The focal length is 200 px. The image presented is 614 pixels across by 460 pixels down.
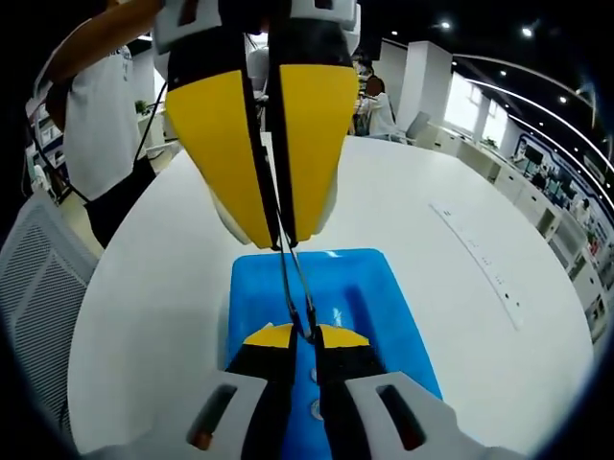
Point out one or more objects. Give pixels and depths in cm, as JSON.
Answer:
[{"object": "blue container", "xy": [389, 315], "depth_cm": 13.9}]

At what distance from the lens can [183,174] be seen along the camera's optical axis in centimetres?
36.1

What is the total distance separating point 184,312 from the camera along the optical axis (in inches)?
6.11

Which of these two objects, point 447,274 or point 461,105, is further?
point 461,105

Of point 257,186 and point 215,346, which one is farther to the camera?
point 215,346

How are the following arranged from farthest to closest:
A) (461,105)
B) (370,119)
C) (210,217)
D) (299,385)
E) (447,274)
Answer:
(461,105) > (370,119) > (210,217) > (447,274) > (299,385)

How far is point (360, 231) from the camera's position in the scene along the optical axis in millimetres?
268

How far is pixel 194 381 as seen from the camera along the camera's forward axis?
0.11 meters

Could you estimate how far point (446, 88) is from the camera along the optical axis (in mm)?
2641

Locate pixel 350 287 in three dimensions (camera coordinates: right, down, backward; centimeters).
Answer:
(4.0, 5.1, -18.8)

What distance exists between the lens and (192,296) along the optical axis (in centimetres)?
17.0

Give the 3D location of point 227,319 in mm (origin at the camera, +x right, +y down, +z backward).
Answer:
(-73, 77, -160)

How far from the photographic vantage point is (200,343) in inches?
5.39

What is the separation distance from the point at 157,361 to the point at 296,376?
4.84 inches

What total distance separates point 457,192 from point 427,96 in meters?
4.08

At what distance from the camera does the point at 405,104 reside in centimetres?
319.6

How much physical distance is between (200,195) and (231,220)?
1.021ft

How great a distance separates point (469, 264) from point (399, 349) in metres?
0.22
